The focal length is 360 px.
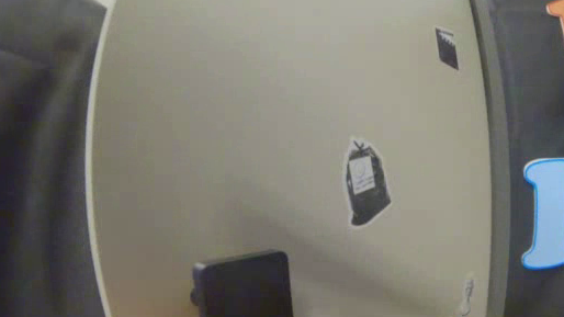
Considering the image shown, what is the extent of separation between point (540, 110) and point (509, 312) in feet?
1.929

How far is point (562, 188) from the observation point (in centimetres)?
66.0

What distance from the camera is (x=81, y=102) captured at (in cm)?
94.3

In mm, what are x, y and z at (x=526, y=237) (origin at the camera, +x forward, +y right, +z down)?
(682, 566, 204)

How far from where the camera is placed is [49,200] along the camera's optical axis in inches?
32.15

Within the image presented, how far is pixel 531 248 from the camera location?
676 millimetres

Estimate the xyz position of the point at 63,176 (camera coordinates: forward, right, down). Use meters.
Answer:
(0.869, -0.617, 0.033)

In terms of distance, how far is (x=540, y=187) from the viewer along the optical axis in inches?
26.72

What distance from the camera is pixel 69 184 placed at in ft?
2.912

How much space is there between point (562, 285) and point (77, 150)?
1375mm

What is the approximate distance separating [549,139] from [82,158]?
1.238 m

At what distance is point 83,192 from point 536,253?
48.08 inches

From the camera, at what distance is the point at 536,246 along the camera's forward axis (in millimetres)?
673

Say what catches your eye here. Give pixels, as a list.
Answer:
- smaller black sticker (447, 48)
- shoe cabinet door (259, 119)

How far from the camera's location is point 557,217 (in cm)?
66.0
